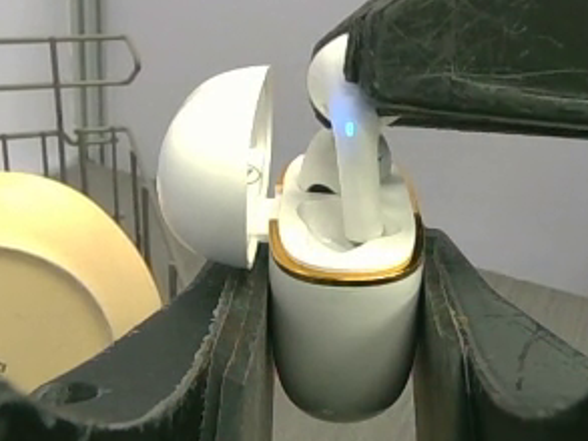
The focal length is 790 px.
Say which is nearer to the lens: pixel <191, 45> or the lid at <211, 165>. the lid at <211, 165>
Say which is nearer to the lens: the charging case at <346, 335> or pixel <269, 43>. the charging case at <346, 335>
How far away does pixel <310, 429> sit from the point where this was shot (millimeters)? about 586 millimeters
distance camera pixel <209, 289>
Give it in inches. about 4.4 inches
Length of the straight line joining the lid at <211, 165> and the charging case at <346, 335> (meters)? about 0.029 meters
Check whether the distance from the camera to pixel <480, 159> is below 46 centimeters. nope
